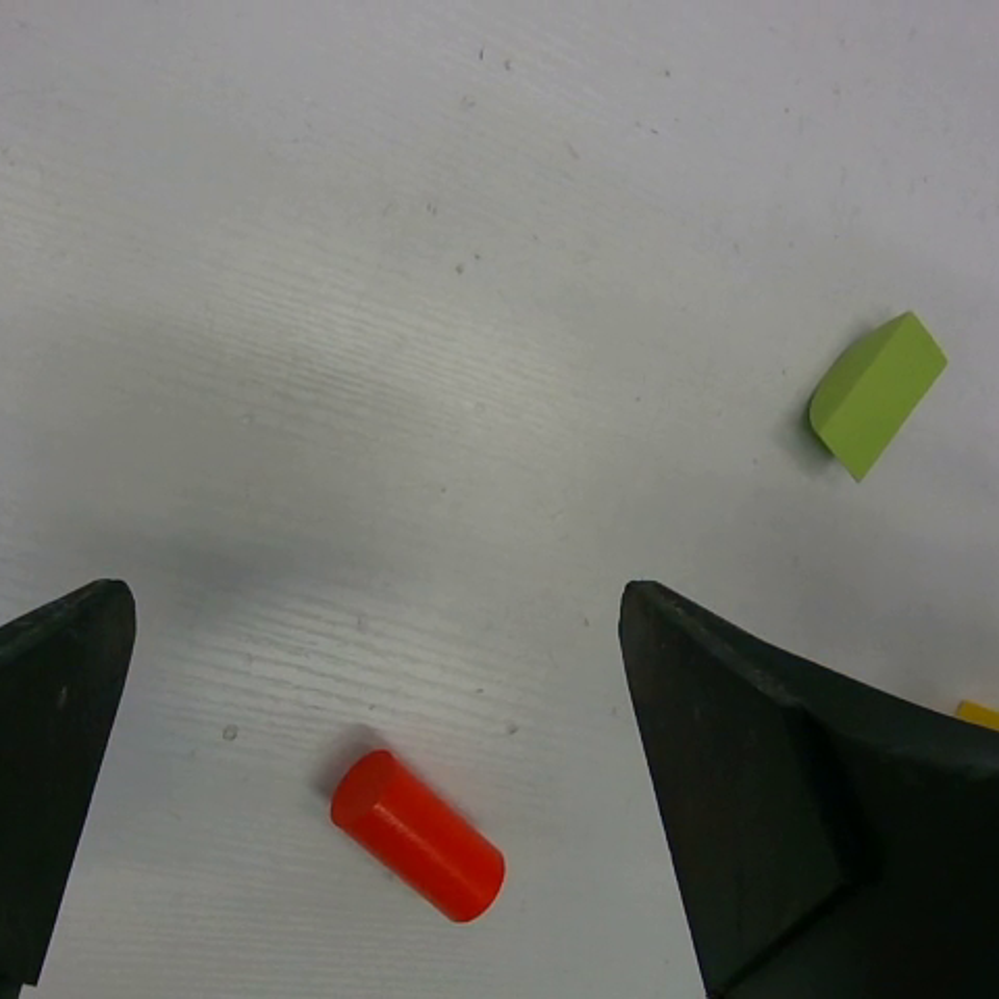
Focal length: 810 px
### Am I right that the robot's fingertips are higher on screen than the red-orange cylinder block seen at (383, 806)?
yes

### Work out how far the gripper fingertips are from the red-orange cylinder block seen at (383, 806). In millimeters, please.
87

